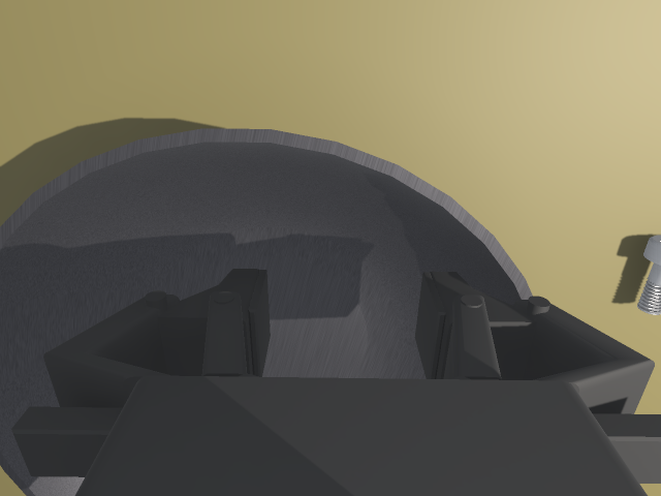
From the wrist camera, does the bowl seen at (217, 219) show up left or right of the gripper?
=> left
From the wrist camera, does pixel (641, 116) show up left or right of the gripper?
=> right
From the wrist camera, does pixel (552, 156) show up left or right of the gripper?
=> right
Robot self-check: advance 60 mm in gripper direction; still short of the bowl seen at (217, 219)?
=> No.
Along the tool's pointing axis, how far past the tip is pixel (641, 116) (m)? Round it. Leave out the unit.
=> 0.04
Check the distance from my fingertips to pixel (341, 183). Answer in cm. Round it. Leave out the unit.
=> 3
